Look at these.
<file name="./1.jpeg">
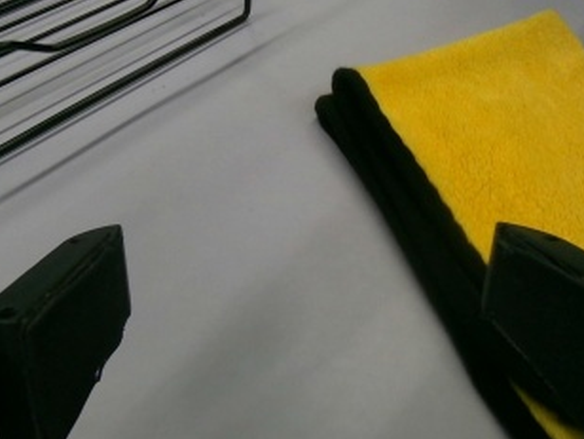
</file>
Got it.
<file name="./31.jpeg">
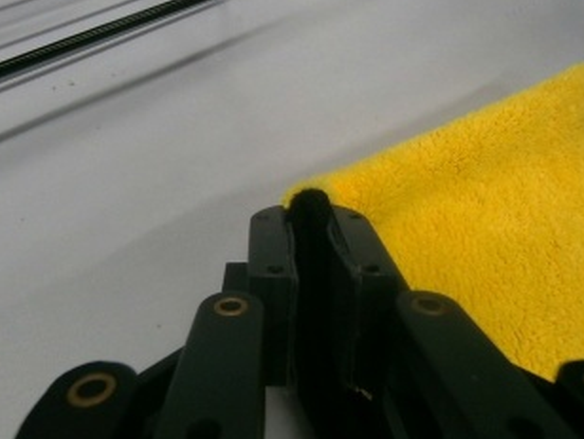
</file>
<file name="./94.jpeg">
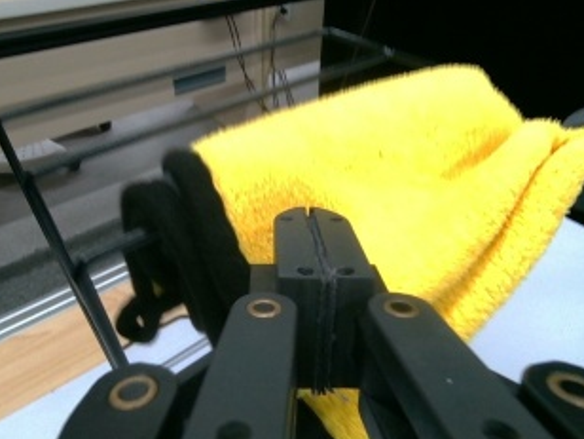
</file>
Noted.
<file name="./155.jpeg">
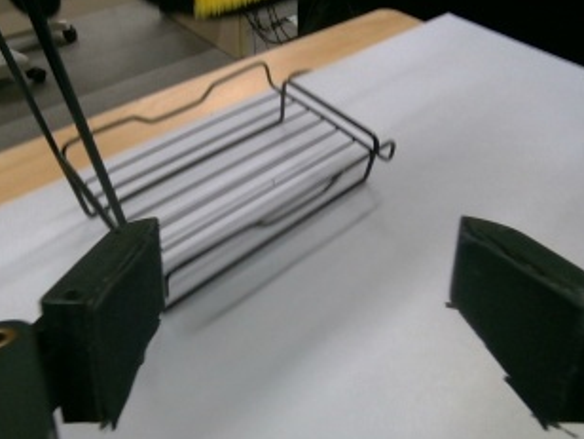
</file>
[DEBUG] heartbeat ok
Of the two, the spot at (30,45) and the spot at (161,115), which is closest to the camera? spot at (161,115)
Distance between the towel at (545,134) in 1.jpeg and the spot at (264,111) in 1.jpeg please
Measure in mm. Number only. 137
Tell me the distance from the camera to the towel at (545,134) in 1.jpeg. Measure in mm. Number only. 203
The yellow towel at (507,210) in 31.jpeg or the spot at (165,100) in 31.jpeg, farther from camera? spot at (165,100) in 31.jpeg
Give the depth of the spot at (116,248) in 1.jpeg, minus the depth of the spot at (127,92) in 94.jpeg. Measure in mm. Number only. -1212
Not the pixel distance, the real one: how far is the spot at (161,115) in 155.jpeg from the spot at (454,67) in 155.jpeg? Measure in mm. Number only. 339
